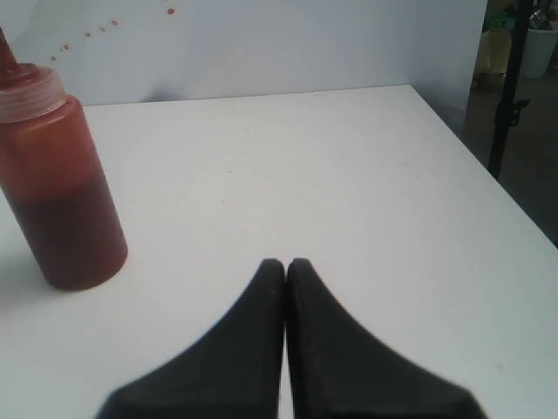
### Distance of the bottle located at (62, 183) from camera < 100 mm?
no

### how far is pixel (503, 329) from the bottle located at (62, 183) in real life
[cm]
about 33.6 cm

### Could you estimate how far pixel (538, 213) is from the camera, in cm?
about 149.8 cm

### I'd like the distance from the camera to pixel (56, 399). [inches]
about 11.0 in

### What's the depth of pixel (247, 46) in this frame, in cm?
about 64.7 cm

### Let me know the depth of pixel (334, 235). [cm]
about 40.6 cm

